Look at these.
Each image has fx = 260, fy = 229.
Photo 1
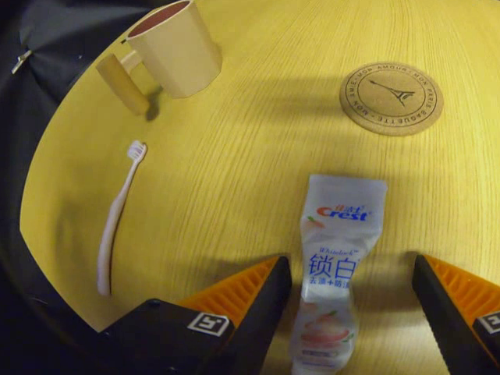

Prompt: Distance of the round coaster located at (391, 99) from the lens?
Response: 0.173 metres.

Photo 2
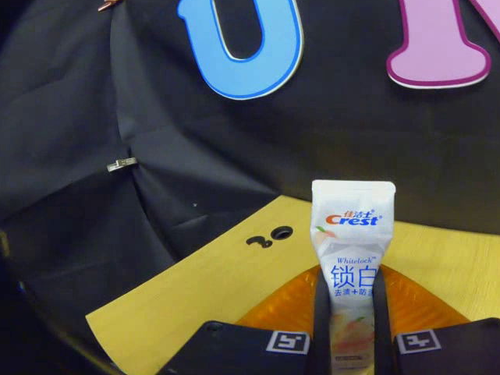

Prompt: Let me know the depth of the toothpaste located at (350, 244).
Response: 0.111 metres.

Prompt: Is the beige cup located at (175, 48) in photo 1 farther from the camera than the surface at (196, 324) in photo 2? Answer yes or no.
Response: No.

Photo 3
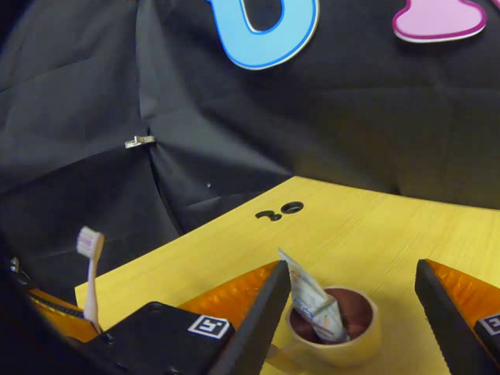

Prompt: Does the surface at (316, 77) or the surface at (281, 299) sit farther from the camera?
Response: The surface at (316, 77).

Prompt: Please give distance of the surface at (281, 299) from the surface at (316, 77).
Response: 0.379 metres.

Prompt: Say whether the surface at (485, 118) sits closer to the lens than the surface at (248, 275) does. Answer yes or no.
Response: No.

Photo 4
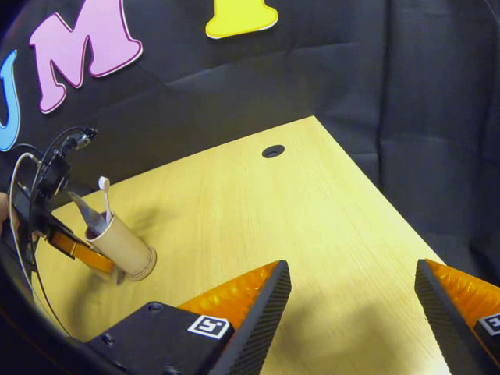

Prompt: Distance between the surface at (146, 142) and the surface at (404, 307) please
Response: 0.687 metres.

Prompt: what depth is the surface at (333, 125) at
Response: 0.663 metres.

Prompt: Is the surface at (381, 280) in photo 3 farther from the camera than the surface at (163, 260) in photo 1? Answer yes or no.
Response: Yes.

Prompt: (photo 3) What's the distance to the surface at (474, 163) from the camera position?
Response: 0.252 metres.

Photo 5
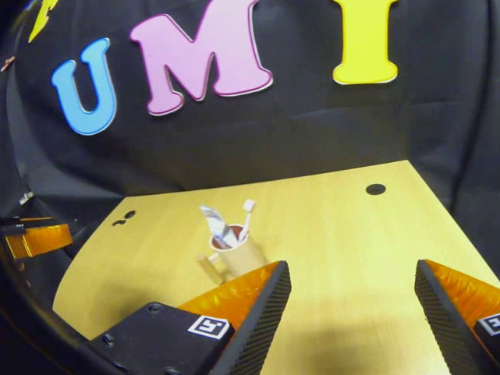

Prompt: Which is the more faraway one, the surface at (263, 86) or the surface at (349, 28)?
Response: The surface at (263, 86).

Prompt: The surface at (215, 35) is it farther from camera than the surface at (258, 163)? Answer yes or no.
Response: No.

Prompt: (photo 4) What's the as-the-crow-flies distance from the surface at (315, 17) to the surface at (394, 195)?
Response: 0.627 metres.

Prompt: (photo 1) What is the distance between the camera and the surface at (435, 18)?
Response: 0.193 metres.

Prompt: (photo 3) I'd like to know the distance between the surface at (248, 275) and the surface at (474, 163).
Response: 0.353 metres.

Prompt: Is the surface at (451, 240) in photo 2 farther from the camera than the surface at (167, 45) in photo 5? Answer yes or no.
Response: No.

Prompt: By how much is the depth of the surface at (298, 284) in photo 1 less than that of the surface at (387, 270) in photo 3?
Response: 0.129 metres.

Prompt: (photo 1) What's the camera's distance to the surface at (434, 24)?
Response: 0.190 metres.

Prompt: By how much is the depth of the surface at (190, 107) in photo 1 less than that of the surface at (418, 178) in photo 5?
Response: 0.315 metres.

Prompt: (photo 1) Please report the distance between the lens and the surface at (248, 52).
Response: 0.261 metres.

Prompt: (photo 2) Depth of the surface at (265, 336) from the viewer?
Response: 0.076 metres.

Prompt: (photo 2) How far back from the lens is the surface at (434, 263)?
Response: 0.312 metres.

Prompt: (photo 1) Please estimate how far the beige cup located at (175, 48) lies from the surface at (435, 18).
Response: 0.333 metres.

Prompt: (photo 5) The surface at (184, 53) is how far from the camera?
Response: 0.540 metres.

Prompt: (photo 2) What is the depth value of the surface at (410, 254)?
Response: 0.352 metres.

